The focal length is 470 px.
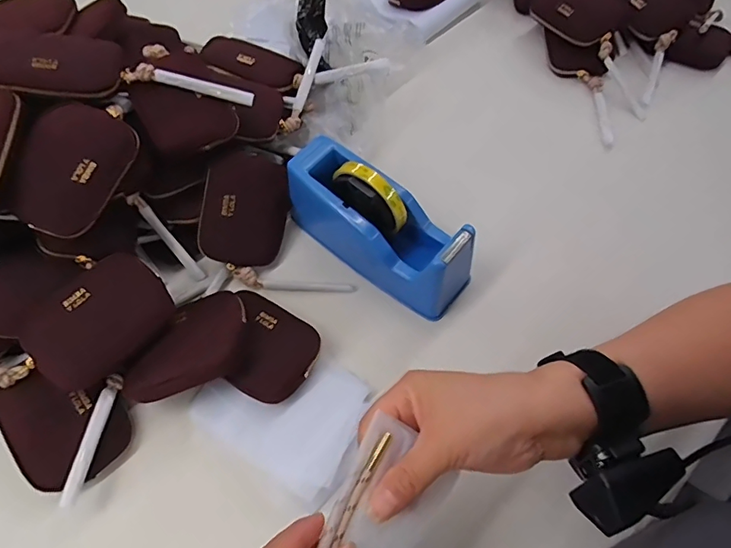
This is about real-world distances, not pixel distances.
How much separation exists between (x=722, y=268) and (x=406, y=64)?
1.302m

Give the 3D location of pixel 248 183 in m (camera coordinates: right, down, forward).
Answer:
(-0.125, -0.096, 0.498)

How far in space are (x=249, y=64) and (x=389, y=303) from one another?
1.077 ft

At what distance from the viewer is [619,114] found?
0.620m

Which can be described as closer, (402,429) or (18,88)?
(402,429)

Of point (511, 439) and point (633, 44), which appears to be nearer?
point (511, 439)

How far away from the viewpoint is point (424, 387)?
0.985ft

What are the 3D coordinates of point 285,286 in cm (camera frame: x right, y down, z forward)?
(-8.5, 1.2, 49.7)

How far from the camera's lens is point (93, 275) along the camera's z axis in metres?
0.410

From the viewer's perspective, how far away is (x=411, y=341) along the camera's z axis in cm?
49.3

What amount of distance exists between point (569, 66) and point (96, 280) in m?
0.639

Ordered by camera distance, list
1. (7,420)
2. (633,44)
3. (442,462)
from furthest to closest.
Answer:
(633,44) → (7,420) → (442,462)

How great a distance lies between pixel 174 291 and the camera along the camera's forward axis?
502 millimetres

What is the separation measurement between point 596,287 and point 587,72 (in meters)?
0.369

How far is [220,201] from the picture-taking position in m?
0.483

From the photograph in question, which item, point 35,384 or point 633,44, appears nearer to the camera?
point 35,384

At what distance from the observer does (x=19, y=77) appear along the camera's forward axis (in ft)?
1.356

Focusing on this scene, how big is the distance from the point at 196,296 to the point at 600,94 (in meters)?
0.575

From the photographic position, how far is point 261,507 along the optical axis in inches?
15.55

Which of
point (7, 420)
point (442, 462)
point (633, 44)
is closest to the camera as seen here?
point (442, 462)

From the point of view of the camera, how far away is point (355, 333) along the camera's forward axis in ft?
1.590

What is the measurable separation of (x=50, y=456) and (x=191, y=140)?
1.004 feet

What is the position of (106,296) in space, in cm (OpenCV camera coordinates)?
(-22.6, 1.9, 41.0)
